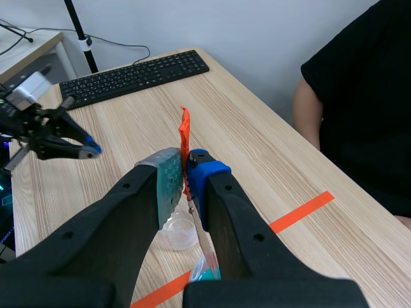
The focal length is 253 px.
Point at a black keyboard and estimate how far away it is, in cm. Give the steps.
Pixel: (135, 76)
Opposite edges: (61, 97), (202, 59)
Size in the image = √((202 - 61)² + (97 - 59)²) = 146 px
True size ≈ 41.7 cm
Distance = focal length × true size / size in the image = 253 × 41.7 / 146 = 72.3 cm
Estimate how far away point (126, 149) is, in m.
0.565
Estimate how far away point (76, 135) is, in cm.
38.4
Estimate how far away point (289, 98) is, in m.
0.959
